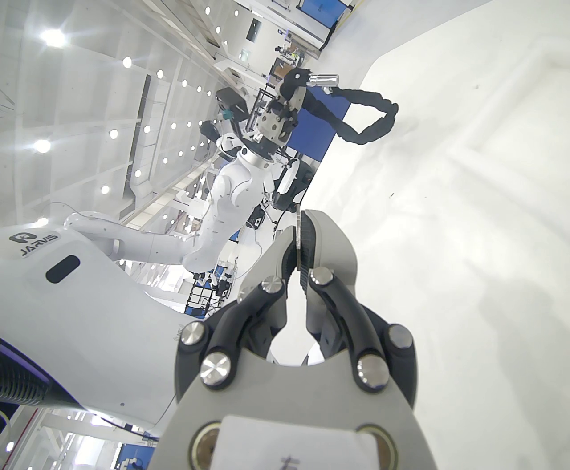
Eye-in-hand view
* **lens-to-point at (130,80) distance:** 359 cm
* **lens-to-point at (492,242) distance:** 22 cm
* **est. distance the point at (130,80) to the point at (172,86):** 123 cm
